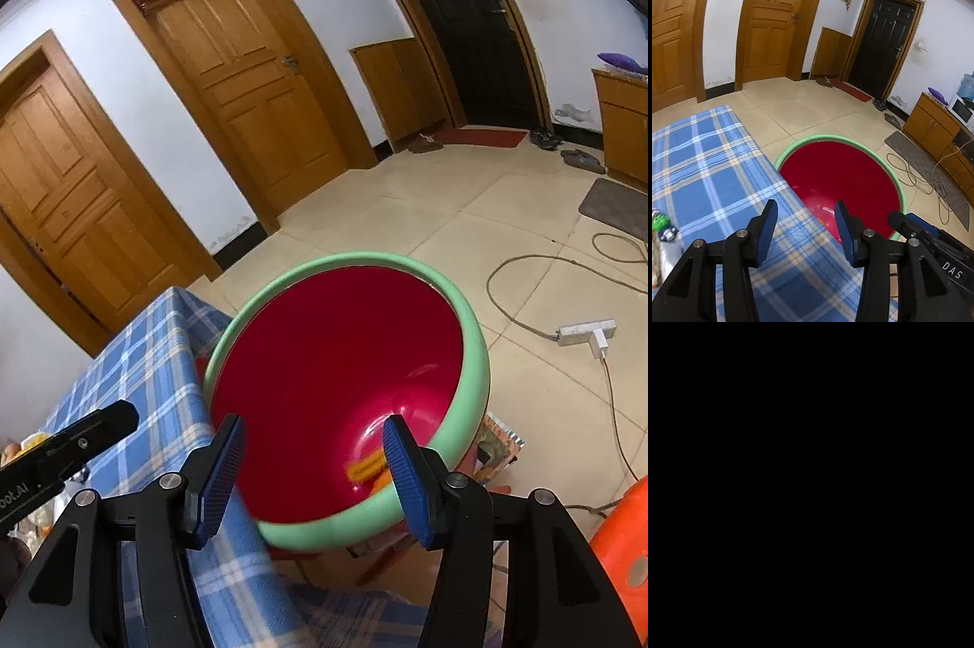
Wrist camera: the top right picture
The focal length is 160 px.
[request] The black door at x=883, y=42 and the surface at x=752, y=236: distance?
[reply] Roughly 9.2 feet.
[request] From the camera, how far is the black door at x=883, y=42?
[reply] 5.7 feet or so.
[request] Which of these is closer to the viewer: the surface at x=936, y=203 or the surface at x=733, y=133?
[reply] That's the surface at x=733, y=133.
[request] Please estimate how far the surface at x=894, y=49 lies from the surface at x=888, y=151.
[reply] Roughly 5.8 feet in a straight line.
[request] Distance, the surface at x=936, y=203 to the surface at x=733, y=133?
[reply] They're about 4.9 feet apart.
